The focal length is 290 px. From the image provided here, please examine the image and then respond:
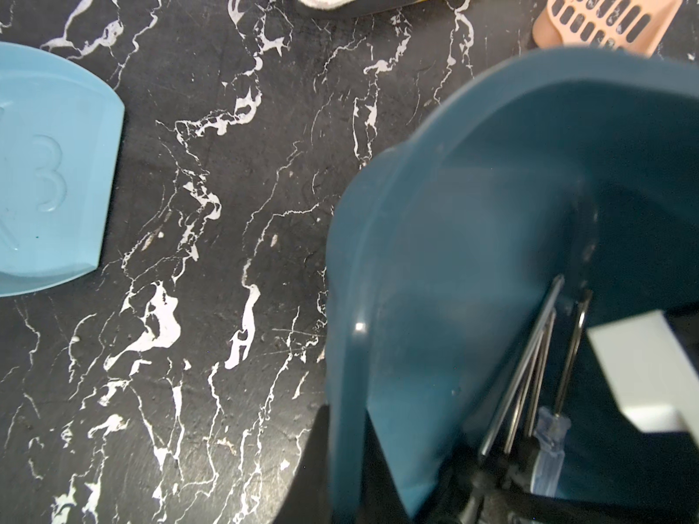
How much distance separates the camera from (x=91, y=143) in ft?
0.638

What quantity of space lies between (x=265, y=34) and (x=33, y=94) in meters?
0.161

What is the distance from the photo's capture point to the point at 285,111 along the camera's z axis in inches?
8.45

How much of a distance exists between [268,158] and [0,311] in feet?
0.621

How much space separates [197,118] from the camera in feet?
0.680

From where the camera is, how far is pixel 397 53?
22.9 cm

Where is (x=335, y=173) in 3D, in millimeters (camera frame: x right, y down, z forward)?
(-11, -61, 214)

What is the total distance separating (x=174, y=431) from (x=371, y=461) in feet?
0.560

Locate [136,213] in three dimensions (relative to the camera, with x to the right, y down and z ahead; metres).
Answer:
(-0.144, -0.030, 0.196)

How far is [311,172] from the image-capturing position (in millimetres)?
212

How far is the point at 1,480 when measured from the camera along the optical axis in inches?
6.78

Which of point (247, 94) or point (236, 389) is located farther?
point (247, 94)

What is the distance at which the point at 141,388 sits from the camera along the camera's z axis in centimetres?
18.5

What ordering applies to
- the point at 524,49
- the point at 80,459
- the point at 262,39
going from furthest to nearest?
the point at 524,49
the point at 262,39
the point at 80,459

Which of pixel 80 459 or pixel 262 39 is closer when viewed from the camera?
pixel 80 459

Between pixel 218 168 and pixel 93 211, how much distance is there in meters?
0.083

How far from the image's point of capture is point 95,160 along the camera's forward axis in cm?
19.4
